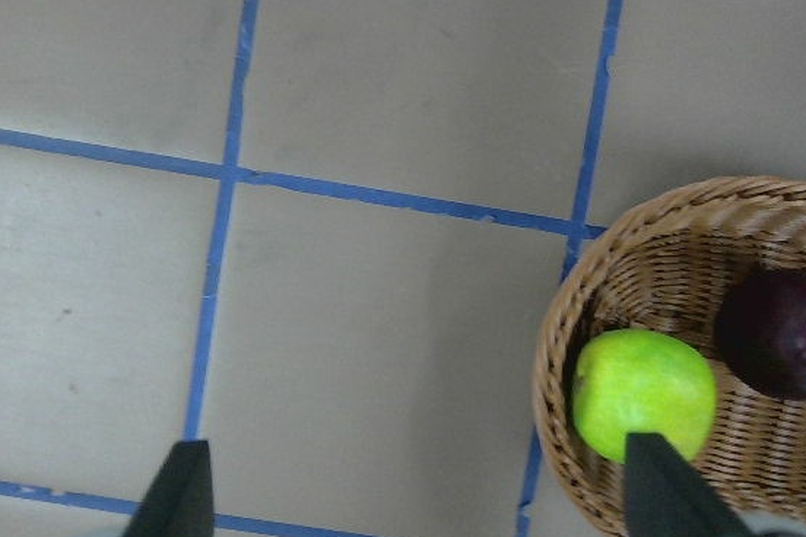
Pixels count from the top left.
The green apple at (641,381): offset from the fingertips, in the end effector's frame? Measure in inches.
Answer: right by 5.8 inches, down by 2.7 inches, forward by 8.8 inches
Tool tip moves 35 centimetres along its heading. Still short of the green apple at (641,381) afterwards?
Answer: no
